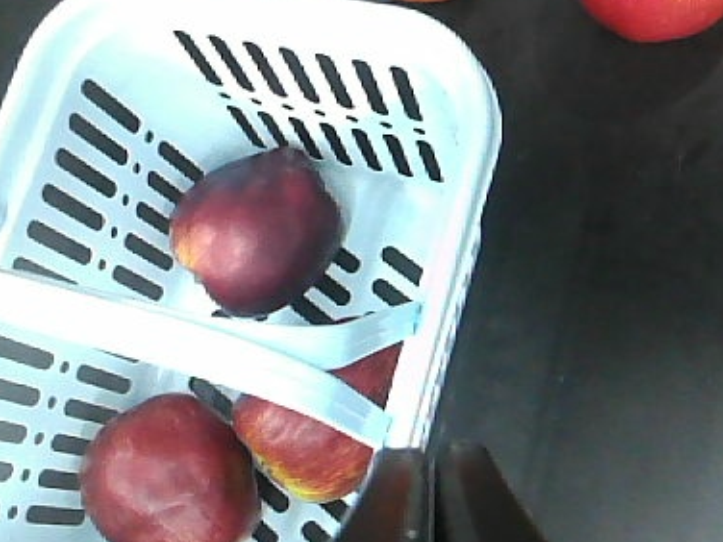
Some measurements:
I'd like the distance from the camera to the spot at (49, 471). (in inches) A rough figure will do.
About 18 in.
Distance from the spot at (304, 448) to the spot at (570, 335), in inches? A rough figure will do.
Straight line: 6 in.
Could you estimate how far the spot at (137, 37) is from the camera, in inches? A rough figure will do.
The camera is 17 in from the spot at (137, 37).
